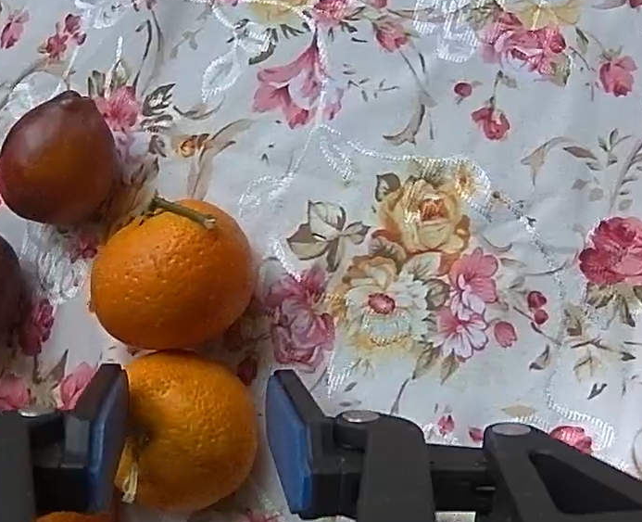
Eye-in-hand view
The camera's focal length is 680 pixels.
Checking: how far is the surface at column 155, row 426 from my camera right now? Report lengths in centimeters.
It's 16 cm away.
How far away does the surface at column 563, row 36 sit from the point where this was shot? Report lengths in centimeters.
19 cm, roughly.
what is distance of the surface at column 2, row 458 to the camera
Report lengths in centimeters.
Close to 8 cm.
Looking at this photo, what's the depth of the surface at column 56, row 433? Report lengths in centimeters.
The depth is 10 cm.
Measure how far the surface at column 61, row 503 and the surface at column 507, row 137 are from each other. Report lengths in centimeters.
I'd say 15 cm.
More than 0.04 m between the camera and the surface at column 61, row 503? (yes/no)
yes
